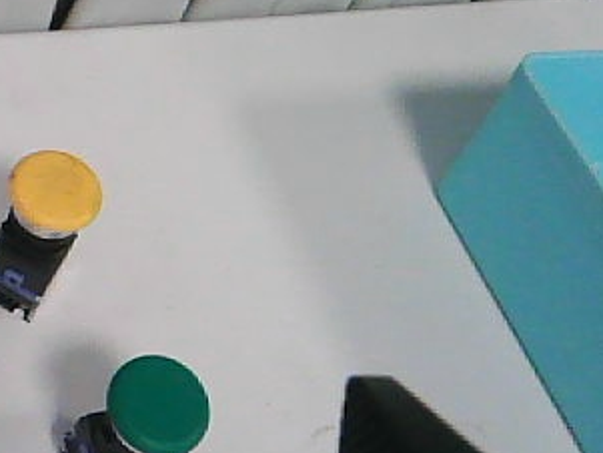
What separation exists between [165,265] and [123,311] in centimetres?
3.6

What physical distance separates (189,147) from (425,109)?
166 millimetres

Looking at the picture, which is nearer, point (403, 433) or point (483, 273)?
point (403, 433)

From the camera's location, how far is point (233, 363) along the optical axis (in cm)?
46.3

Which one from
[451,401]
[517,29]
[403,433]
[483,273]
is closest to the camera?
[403,433]

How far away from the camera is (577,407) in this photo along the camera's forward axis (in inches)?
20.13

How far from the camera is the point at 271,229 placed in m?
0.517

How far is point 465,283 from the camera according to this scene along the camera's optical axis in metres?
0.549

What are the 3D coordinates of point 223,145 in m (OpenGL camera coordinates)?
(-0.042, 0.044, -0.536)

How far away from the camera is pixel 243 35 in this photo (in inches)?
23.16

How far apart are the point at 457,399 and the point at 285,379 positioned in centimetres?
9.0

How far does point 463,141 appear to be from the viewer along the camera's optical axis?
2.018 feet

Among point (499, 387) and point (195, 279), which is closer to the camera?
point (195, 279)

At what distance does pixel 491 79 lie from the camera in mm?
659

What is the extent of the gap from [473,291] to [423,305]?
3.5 cm

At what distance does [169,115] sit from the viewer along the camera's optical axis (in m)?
0.531

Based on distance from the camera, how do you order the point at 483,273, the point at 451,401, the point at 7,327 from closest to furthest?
1. the point at 7,327
2. the point at 451,401
3. the point at 483,273

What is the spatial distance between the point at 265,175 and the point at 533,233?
0.140 metres

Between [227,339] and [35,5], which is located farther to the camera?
[35,5]

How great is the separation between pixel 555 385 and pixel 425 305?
73 millimetres

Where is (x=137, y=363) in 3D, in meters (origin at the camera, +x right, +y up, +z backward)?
(-0.059, -0.049, -0.349)

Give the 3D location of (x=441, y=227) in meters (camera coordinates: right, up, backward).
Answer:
(0.077, 0.000, -0.567)

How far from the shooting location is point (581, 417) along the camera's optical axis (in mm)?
510
